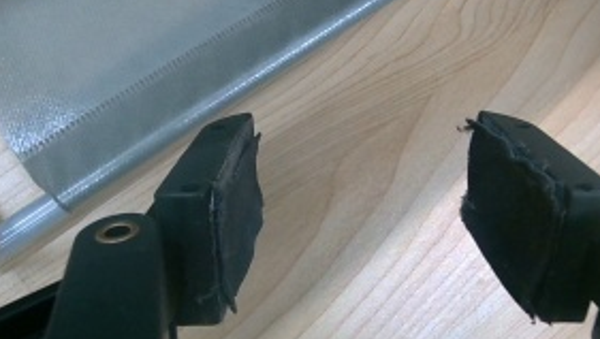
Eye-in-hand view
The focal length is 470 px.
The camera's distance to point x=419, y=269 comes out to twenty centimetres.
The vector from point x=419, y=269 to point x=304, y=303 has a length of five centimetres.
The estimated depth of point x=37, y=152 from the camera is nineteen centimetres.
Measured from the camera, point x=304, y=303 is nineteen centimetres away.
The estimated depth of point x=238, y=327 from the camera is nineteen centimetres.
The estimated depth of point x=302, y=186 from the camera is twenty centimetres.
